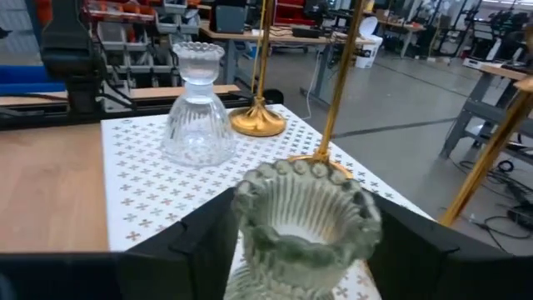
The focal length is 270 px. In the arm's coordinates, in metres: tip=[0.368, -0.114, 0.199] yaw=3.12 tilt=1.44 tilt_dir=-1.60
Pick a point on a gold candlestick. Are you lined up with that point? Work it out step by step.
Gold candlestick: at (256, 121)
Where the gripper would land if lowered vertically: (293, 196)
Error right in the picture ~ -0.020 m
Error up in the picture ~ 0.185 m
Picture right, in the arm's axes = (cos(yaw), sin(yaw)) = (cos(3.12), sin(3.12)) = (-1.000, 0.022)
Picture up, in the arm's axes = (-sin(yaw), cos(yaw)) = (-0.022, -1.000)
Move = error right * picture right + error up * picture up = -0.020 * (-1.000, 0.022) + 0.185 * (-0.022, -1.000) = (0.016, -0.185) m
Goal = tip + move = (0.368, -0.114) + (0.016, -0.185) = (0.384, -0.299) m
Distance to move = sqrt(0.016**2 + (-0.185)**2) = 0.186 m
Lined up (within 0.02 m)? 0.186 >= 0.02, so no
